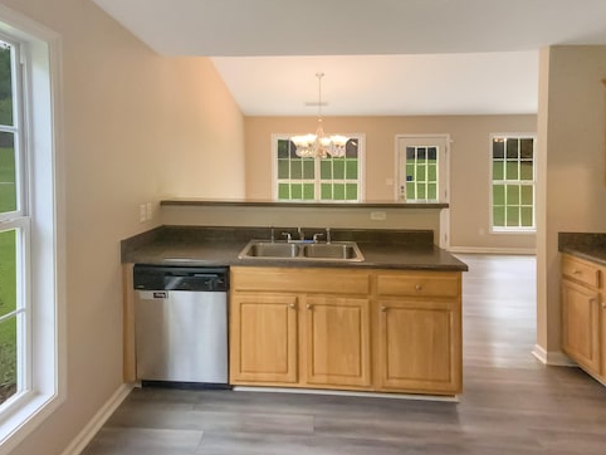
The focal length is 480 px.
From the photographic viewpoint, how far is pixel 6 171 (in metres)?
1.96

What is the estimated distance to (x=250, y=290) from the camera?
2.92 metres

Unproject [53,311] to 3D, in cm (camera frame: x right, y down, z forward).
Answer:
(-112, 38, 212)

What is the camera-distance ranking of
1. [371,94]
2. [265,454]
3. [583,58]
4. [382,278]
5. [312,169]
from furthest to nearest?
[312,169]
[371,94]
[583,58]
[382,278]
[265,454]

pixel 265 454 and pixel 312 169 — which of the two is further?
pixel 312 169

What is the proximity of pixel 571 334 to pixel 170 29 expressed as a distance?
3.31m

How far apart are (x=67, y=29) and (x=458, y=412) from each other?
287 centimetres

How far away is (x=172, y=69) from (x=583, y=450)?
3.80 m

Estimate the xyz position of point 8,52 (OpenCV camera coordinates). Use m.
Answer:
(-1.21, -0.72, 1.97)

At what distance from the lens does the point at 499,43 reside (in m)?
3.22

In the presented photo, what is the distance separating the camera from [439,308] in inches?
110

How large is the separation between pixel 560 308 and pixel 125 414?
2991 millimetres

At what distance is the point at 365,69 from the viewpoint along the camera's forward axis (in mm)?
6191

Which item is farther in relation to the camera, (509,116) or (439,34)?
(509,116)

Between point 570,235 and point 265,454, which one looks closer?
point 265,454

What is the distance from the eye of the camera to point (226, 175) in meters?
6.80

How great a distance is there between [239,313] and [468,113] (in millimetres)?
6651

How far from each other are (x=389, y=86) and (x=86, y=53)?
200 inches

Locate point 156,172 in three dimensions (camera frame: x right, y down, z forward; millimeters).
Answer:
(-1103, -409, 3595)

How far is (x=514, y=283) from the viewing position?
596 cm

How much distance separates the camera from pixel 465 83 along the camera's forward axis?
6682 millimetres

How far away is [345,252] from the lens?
11.1ft

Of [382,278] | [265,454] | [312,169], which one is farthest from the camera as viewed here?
[312,169]
